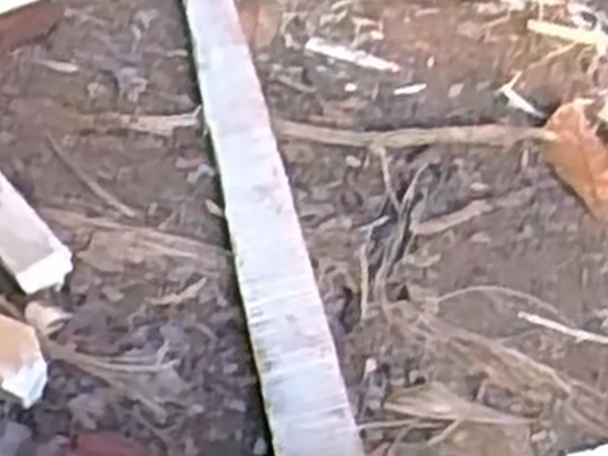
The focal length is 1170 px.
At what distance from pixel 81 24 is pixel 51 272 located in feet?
1.299

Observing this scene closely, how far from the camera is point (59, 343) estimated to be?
0.749 metres

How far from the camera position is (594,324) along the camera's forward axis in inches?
35.23

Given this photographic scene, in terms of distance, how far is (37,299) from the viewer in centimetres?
78.0

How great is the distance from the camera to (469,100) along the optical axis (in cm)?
112.8

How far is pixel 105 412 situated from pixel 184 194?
218 mm

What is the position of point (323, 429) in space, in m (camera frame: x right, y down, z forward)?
(0.011, 0.118, 0.696)

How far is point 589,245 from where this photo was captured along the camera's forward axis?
975 mm

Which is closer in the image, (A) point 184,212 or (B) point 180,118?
(A) point 184,212

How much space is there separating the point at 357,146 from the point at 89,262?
286 millimetres

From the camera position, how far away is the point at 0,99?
93.0cm

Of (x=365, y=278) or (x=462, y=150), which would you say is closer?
(x=365, y=278)

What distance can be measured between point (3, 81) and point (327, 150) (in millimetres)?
275

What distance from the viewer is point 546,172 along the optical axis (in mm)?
1045

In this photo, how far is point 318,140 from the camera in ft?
3.288

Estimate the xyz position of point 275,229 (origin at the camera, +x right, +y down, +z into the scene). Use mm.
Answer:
(-21, 1, 848)

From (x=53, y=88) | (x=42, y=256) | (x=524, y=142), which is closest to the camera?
(x=42, y=256)

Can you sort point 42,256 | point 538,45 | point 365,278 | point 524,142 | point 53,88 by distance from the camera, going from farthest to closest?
point 538,45 > point 524,142 > point 53,88 > point 365,278 > point 42,256

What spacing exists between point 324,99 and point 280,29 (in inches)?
5.34

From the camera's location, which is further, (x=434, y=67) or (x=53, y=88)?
(x=434, y=67)

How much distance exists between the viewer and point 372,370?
0.792 meters

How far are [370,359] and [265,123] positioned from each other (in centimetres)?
24.1

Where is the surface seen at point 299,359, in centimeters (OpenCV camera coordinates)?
(-0.3, 8.3, 74.2)
